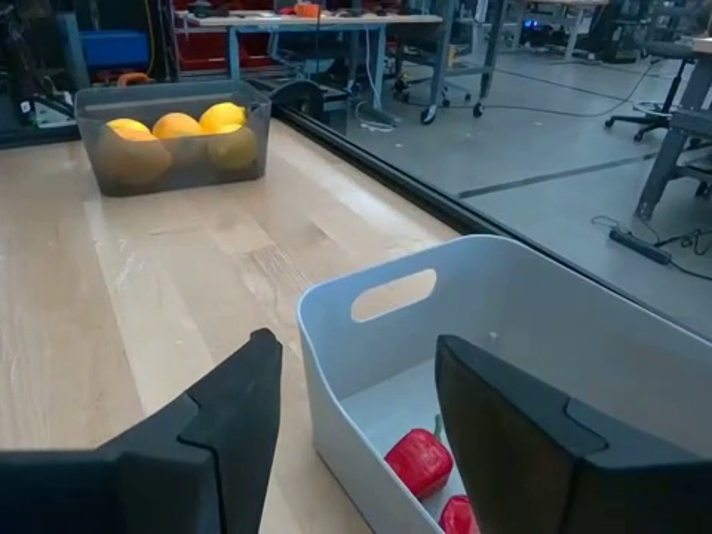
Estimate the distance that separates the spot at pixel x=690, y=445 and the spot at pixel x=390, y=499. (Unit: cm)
14.0cm.
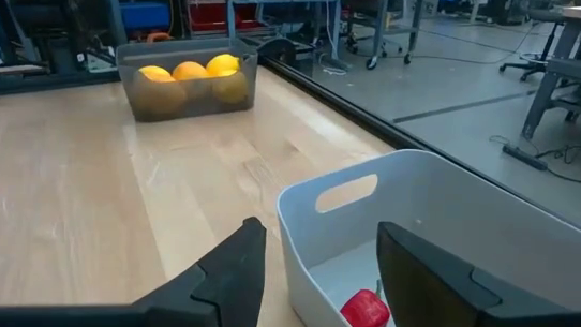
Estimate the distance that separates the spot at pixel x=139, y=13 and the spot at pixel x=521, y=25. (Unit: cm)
529.7cm.
